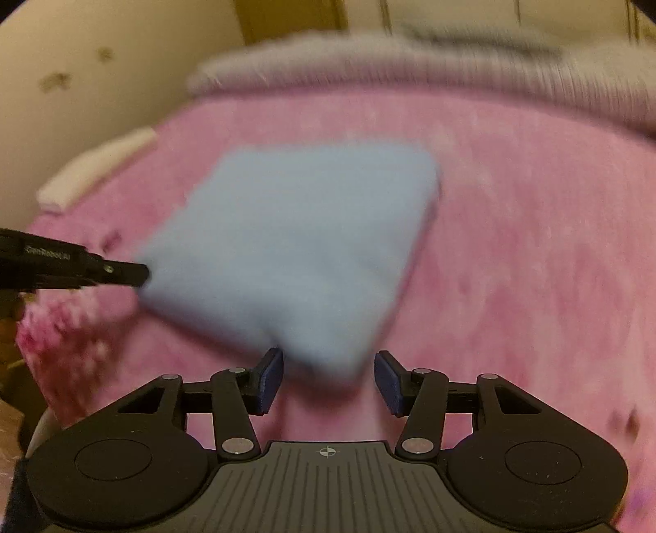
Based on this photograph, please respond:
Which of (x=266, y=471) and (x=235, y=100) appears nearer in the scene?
(x=266, y=471)

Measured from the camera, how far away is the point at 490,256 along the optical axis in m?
0.199

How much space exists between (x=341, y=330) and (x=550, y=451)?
0.383 ft

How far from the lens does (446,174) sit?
0.294 meters

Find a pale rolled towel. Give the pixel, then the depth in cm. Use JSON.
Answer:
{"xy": [94, 172], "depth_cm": 52.1}

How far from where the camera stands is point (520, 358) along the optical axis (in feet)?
0.465

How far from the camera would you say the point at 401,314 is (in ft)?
0.584

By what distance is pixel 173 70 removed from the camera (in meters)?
1.406

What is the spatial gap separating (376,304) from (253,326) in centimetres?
6.9

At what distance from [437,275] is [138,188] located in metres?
0.482

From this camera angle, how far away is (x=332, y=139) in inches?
16.17

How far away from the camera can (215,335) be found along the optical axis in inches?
7.15

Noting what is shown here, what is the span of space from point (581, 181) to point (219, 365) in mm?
426

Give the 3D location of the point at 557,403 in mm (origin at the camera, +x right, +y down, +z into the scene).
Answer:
(120, 62, 118)

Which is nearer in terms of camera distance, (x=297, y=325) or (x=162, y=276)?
(x=297, y=325)

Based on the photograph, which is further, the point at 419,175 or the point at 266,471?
the point at 419,175

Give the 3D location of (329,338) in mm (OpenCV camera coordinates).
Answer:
(1, 26, 151)

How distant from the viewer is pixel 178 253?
0.216 metres

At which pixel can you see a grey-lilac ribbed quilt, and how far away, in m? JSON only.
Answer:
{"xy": [472, 74], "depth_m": 0.505}
